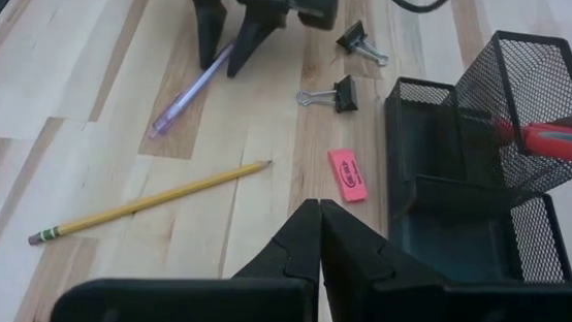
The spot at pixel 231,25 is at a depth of 36.3 cm.
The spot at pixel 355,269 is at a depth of 6.6 cm.
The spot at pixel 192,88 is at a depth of 31.5 cm.
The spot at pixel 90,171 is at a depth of 27.9 cm.
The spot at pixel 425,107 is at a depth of 32.9 cm.
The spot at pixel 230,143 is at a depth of 30.0 cm.
